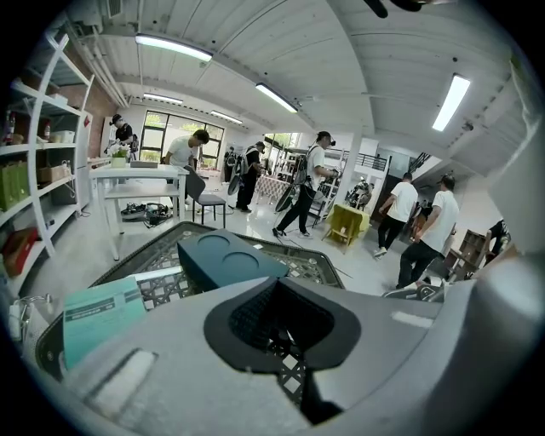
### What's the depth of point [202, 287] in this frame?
9.1 inches

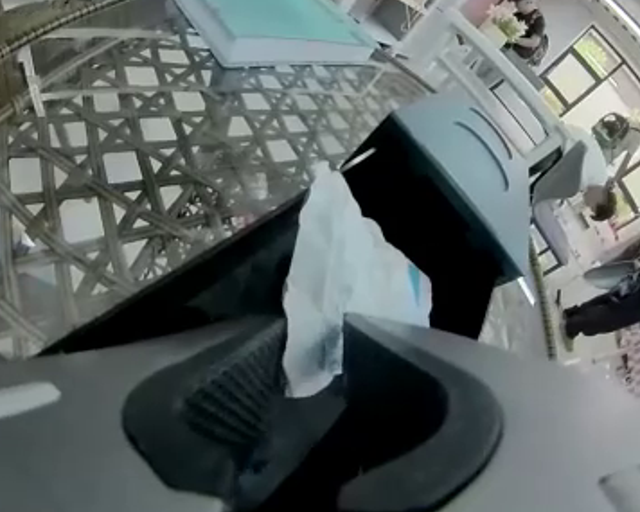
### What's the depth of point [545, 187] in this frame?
45.7 inches

